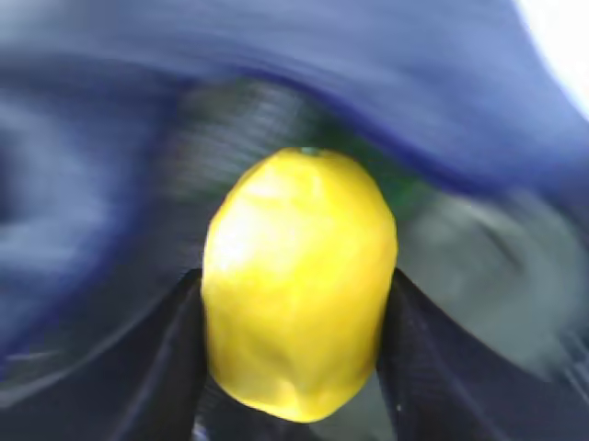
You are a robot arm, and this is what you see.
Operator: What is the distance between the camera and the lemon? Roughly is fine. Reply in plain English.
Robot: The depth is 93 mm.
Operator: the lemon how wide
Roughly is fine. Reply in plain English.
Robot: Just about 42 mm.
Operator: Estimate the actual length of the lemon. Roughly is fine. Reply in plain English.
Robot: My estimate is 61 mm.
